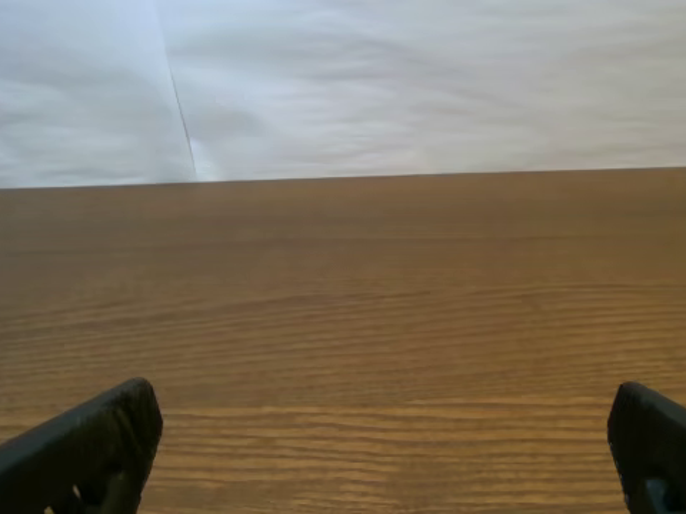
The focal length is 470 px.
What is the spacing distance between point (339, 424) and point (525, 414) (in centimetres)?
12.1

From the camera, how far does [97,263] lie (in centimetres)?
49.6

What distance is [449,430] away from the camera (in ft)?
0.949

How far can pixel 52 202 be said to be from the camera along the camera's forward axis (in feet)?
2.073

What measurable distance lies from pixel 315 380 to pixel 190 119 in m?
0.418

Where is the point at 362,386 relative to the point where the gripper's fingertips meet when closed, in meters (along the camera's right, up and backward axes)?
(0.005, -0.059, -0.228)

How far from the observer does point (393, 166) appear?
630 mm

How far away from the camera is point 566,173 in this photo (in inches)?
23.93

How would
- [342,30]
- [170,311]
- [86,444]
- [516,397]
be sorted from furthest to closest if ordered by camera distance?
[342,30] > [170,311] > [516,397] > [86,444]

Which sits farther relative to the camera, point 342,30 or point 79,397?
point 342,30

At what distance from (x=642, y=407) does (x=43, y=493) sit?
0.099 m

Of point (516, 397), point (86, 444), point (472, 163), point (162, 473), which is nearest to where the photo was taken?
point (86, 444)

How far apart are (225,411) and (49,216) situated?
1.389ft

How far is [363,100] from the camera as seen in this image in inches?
22.96

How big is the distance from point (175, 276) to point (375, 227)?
21.0 centimetres

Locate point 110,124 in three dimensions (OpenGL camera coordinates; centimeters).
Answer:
(-29.5, 16.9, -62.5)

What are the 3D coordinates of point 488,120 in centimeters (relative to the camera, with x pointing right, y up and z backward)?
(18.6, 17.5, -58.6)

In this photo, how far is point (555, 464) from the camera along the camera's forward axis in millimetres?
262

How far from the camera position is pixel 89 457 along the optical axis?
82mm

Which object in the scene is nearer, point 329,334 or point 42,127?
point 329,334

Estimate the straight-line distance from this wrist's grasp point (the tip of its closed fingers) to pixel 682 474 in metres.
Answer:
0.054

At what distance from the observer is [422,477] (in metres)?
0.264

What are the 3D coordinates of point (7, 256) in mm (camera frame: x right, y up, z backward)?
(-351, 1, -520)

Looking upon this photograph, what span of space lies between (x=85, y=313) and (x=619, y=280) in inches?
18.74

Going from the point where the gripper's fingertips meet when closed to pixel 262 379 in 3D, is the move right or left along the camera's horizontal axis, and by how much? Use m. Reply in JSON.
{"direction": "left", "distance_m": 0.066}

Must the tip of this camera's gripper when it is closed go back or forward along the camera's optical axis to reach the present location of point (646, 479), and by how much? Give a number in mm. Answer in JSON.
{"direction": "back", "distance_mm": 19}
